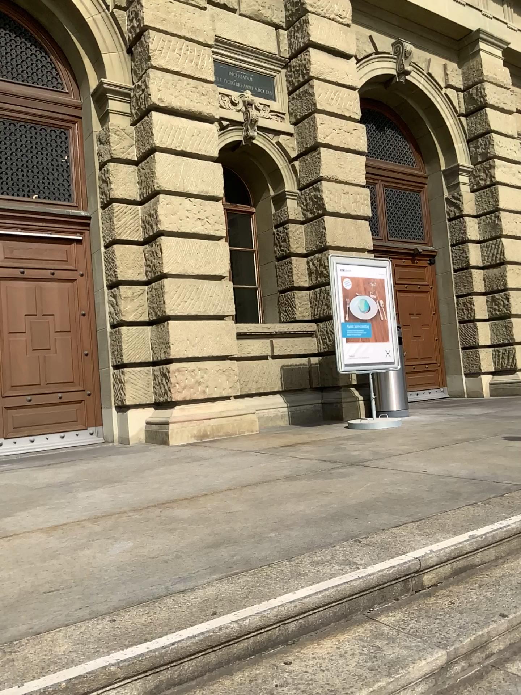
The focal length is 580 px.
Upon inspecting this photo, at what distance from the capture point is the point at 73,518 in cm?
315

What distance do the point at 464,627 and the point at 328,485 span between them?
1.60m

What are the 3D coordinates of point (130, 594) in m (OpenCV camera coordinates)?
(-0.43, 0.85, 1.93)

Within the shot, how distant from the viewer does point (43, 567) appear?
2299 mm

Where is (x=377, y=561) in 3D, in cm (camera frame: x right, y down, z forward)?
(42, 80, 208)

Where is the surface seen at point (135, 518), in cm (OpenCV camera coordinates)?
(-64, 92, 299)

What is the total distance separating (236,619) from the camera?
1.69 m

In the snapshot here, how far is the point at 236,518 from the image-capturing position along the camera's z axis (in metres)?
2.83

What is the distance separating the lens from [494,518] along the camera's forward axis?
2.44m

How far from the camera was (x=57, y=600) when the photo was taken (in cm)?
193

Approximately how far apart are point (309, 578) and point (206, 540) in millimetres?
662

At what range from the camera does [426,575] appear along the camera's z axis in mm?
2195

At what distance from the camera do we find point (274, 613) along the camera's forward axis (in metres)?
1.74

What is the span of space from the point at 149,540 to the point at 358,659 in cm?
116

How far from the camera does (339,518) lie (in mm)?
2697
